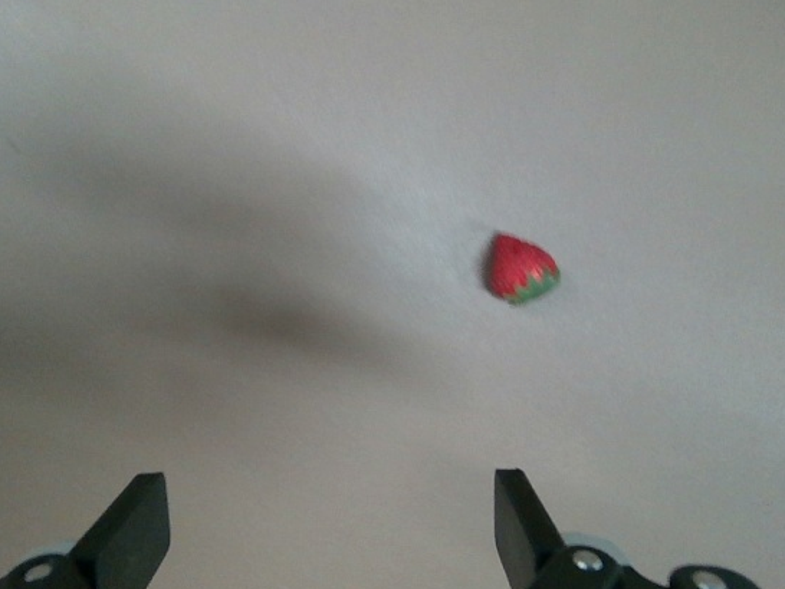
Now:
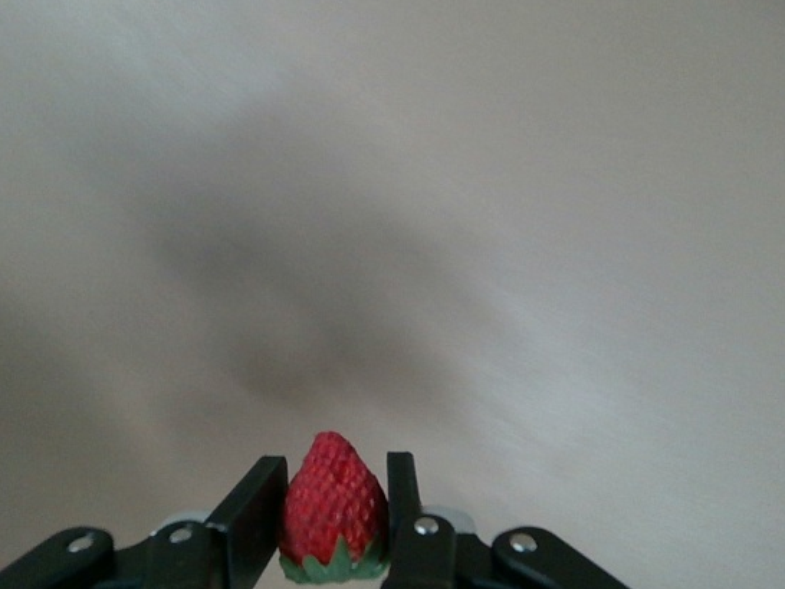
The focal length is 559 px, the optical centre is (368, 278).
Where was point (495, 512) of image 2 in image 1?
[50, 87]
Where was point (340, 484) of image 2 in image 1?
moved
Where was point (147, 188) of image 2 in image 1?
out of view
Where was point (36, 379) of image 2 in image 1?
out of view
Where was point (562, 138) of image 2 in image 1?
out of view
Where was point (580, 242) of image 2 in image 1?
out of view
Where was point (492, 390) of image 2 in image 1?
out of view
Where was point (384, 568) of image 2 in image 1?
on the gripper
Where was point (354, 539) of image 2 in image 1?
moved
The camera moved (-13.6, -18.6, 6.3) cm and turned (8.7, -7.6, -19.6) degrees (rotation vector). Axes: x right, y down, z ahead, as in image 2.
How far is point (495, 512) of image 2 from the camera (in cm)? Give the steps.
In image 1: (50, 87)
Lens distortion: small
Without the rotation = (50, 87) rotated by (-8.7, 7.6, 19.6) degrees = (212, 111)
Parallax in y = 111 - 512 = -401 px
Pixels from centre = 111 - 278 = -167 px
Depth = (focal length · move down - pixels from centre · move ahead) / parallax = (559 · (-18.6) - (-167) · 6.3) / (-401) = (-10397.4 - (-1052.1)) / (-401) = -9345.3 / (-401) = 23.3 cm
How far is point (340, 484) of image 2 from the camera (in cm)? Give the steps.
In image 1: it moved, so can't triangulate
Depth by eye ≈ 13.3 cm
